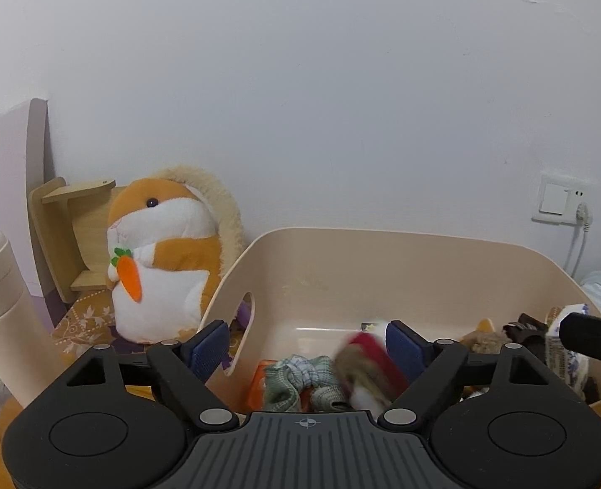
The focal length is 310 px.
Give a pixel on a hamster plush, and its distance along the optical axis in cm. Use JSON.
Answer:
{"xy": [163, 261], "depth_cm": 25.2}

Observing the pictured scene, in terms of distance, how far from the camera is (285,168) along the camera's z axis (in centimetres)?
39.7

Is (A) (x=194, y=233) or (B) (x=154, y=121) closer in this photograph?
(A) (x=194, y=233)

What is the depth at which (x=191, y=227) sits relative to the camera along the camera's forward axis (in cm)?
27.3

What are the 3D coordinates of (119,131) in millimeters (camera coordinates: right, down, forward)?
(-250, -157, 360)

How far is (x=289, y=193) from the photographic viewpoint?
0.413 meters

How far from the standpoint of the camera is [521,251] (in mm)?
265

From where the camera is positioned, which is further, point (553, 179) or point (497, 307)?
point (553, 179)

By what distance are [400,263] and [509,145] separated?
0.289 metres

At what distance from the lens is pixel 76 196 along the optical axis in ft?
1.092

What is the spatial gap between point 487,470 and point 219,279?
0.258 meters

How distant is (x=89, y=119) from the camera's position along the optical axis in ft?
1.140

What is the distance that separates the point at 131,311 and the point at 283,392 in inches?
6.57

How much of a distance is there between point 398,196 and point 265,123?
20.5cm

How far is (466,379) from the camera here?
0.276ft

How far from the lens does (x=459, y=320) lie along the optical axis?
0.311 metres

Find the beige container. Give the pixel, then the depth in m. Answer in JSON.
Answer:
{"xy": [393, 270], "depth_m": 0.300}

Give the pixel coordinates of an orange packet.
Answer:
(258, 385)

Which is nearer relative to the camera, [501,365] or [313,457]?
[313,457]

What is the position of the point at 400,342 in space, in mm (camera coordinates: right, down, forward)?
(42, 41, 123)
